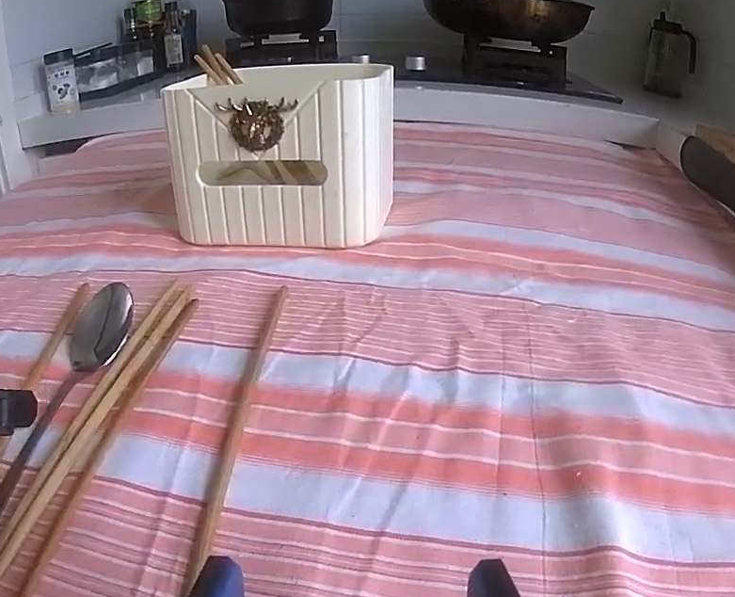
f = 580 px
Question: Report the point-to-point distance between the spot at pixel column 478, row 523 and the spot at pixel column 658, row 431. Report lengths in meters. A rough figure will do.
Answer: 0.11 m

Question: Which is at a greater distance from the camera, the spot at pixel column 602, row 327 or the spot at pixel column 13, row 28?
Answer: the spot at pixel column 13, row 28

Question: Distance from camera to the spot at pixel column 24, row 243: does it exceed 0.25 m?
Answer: yep

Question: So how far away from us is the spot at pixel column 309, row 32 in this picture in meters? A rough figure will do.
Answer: 1.03 m

